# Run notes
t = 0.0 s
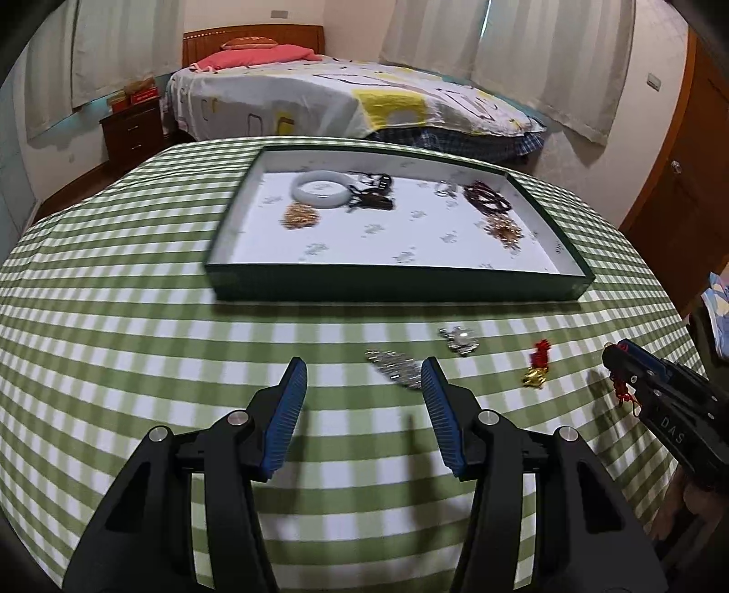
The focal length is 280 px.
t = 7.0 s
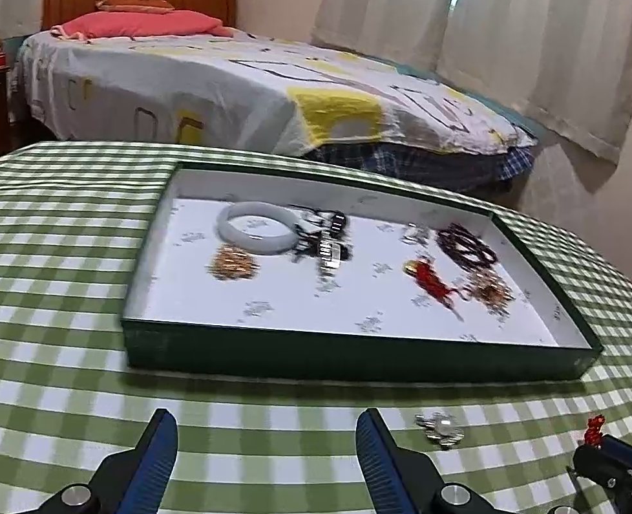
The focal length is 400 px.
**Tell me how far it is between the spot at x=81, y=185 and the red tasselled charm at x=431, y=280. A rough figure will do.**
341 millimeters

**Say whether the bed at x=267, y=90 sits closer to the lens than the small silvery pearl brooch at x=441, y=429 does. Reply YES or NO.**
NO

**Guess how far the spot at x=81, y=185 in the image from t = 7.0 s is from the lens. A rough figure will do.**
349 millimeters

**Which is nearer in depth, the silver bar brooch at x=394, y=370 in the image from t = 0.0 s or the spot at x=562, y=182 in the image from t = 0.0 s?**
The silver bar brooch at x=394, y=370 in the image from t = 0.0 s

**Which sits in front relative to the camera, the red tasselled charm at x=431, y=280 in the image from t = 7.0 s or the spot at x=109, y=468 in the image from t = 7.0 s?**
The spot at x=109, y=468 in the image from t = 7.0 s

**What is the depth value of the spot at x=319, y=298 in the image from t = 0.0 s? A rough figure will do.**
186 millimeters

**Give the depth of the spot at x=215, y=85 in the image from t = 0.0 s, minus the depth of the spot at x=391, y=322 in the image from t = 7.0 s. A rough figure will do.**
542 millimeters

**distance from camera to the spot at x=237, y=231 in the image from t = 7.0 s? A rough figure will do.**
295 millimeters

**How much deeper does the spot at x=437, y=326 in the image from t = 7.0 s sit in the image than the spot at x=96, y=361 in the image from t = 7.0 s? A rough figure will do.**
92 millimeters

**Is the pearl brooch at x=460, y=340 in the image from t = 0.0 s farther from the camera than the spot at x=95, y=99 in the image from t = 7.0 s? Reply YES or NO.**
NO

